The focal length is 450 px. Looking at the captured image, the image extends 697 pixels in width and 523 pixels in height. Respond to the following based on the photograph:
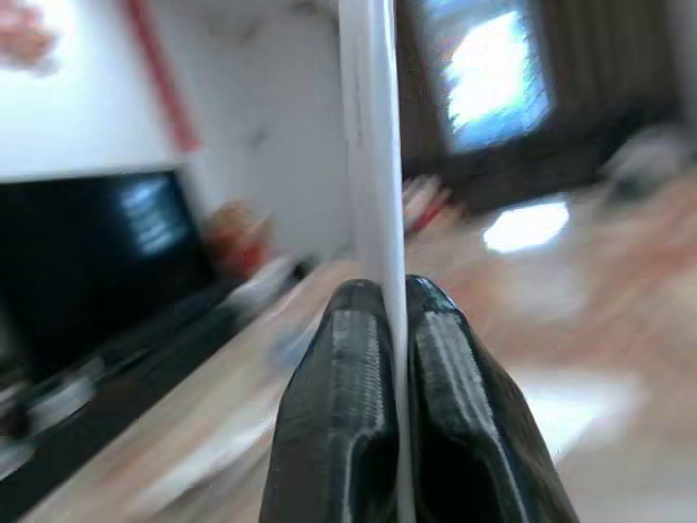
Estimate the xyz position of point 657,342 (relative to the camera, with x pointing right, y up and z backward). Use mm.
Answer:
(234, -63, -336)

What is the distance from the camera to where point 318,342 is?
69mm

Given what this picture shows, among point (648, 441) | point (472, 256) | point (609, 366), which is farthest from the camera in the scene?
point (472, 256)

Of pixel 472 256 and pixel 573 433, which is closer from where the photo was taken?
pixel 573 433

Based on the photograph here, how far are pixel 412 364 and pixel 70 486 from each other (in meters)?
0.523

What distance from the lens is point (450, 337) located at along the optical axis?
0.220 feet

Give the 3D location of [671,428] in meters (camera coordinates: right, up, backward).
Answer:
(0.186, -0.097, -0.256)

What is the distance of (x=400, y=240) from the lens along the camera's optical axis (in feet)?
0.258

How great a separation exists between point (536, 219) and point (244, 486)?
2.249 ft

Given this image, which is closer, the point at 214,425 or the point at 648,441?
the point at 648,441

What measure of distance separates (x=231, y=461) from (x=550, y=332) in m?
0.293

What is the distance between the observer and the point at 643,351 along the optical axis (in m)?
0.332

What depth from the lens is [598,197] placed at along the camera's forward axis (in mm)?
819

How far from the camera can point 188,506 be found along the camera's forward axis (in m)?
0.314

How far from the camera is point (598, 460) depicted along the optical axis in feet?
0.820

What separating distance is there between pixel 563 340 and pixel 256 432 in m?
0.272

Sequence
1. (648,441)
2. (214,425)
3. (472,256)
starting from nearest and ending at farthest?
(648,441) < (214,425) < (472,256)

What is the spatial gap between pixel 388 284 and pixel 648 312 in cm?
39.6

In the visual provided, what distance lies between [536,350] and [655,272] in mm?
174

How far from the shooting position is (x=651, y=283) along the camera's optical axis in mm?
426

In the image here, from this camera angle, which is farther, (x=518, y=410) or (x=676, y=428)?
(x=676, y=428)

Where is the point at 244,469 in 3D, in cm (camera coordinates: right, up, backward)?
(-8.0, -15.7, -33.3)

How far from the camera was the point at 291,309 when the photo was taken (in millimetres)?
765
